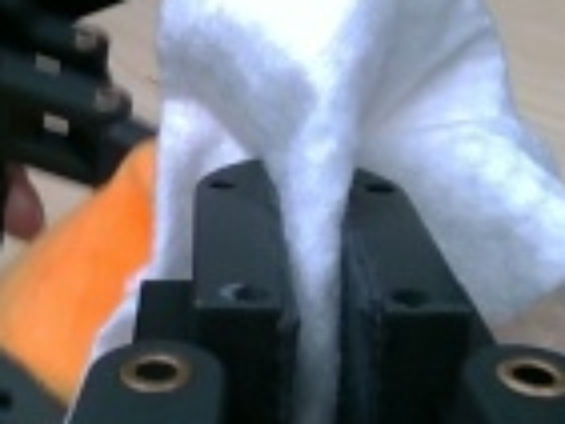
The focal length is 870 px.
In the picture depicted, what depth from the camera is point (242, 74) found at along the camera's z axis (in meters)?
0.084

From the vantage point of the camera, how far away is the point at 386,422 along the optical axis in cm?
7.5

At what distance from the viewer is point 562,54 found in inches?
17.96

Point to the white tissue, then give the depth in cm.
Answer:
(358, 14), 8.2 cm

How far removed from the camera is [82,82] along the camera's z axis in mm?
173

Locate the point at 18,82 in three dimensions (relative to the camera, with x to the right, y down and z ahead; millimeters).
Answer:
(-51, -25, 164)

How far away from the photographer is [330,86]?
80mm

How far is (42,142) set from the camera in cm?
17.1

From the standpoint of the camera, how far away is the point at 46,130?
17.2 centimetres

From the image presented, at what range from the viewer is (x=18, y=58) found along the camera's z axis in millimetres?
175
